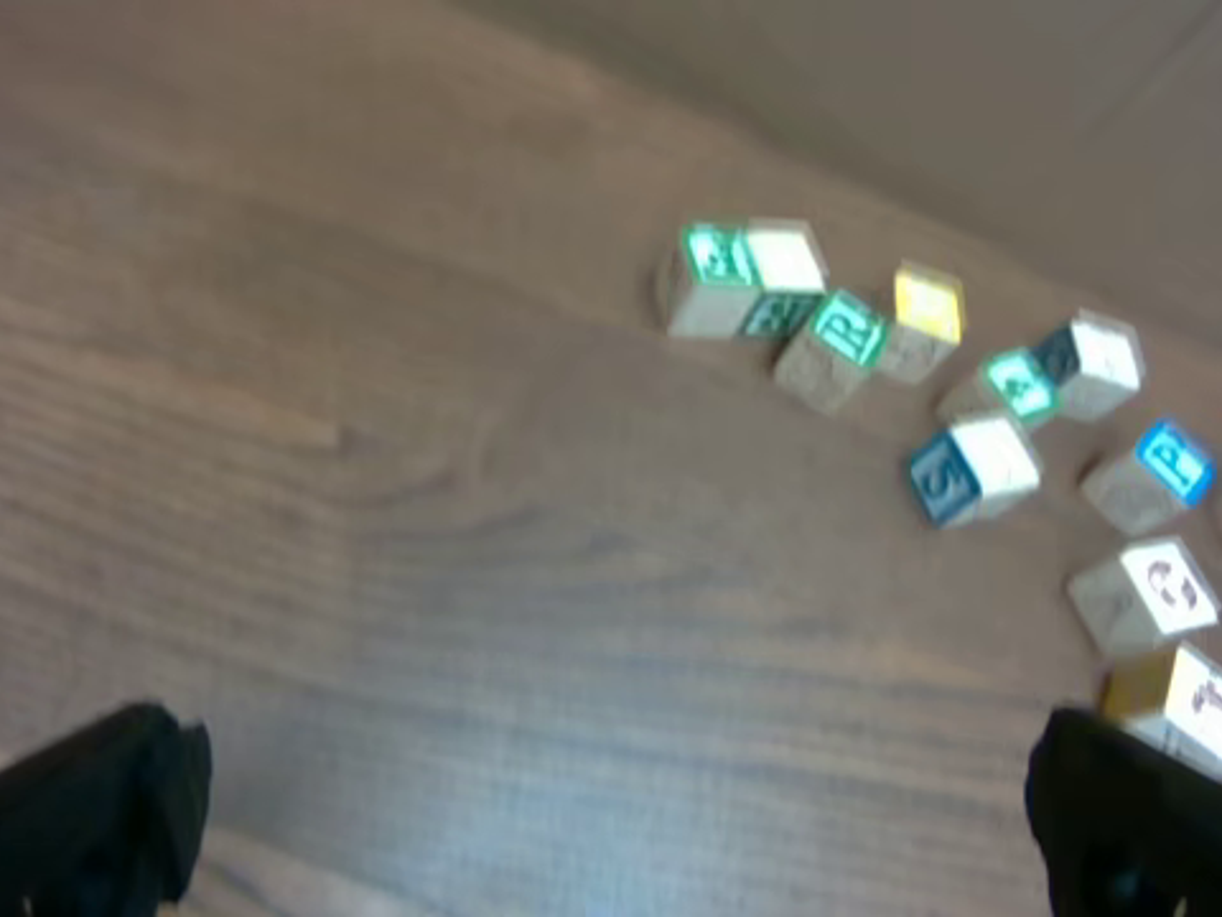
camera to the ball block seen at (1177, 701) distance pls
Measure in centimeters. The depth is 27.6 cm.
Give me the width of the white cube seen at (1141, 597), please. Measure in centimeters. I'd say 4.5 cm.
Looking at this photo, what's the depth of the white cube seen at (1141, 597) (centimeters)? 30.0 cm, roughly.
